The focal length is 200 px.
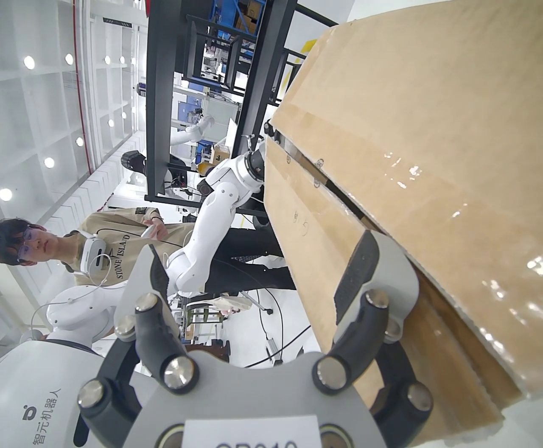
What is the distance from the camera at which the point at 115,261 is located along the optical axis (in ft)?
2.504

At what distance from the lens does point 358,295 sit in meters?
0.075

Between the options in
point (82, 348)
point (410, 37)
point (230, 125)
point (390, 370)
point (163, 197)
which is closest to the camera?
point (390, 370)

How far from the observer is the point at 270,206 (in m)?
0.311

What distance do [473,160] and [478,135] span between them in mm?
11

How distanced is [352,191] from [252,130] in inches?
25.11

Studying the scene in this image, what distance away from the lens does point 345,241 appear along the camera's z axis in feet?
0.448

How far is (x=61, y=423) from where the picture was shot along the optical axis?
0.791ft

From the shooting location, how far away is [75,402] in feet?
0.901

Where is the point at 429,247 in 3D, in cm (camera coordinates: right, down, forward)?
(6.8, 1.0, 8.0)

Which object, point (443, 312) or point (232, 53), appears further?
point (232, 53)

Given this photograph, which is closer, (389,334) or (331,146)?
(389,334)

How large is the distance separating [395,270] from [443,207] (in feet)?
0.110

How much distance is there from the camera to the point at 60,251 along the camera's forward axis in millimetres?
741

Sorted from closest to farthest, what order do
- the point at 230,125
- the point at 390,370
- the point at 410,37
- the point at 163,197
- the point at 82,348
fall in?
the point at 390,370 < the point at 410,37 < the point at 82,348 < the point at 163,197 < the point at 230,125

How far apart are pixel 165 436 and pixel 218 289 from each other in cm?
83.0

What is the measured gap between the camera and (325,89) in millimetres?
183

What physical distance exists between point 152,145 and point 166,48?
31.3 centimetres

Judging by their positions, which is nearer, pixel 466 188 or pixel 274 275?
pixel 466 188

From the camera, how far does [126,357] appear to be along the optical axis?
69mm

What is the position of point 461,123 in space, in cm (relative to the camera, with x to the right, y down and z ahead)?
(8.4, -4.3, 7.9)

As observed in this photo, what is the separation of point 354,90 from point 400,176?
90 mm

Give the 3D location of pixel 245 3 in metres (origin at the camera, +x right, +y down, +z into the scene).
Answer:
(-0.222, -2.830, 2.379)
